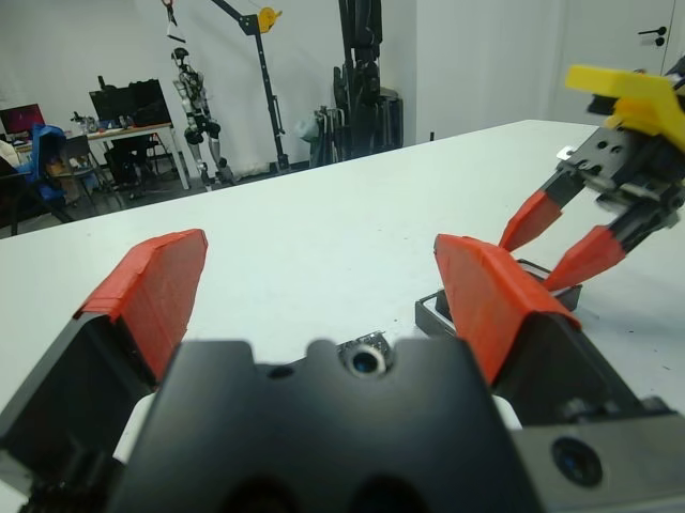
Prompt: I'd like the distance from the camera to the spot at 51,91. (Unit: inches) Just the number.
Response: 112.6

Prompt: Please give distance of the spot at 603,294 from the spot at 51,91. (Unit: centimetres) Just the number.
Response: 407.8

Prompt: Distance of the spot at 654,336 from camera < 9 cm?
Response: No

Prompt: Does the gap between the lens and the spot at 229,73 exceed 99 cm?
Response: Yes

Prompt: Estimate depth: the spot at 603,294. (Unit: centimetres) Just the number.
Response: 24.2

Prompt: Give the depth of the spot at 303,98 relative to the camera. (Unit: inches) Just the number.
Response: 97.8

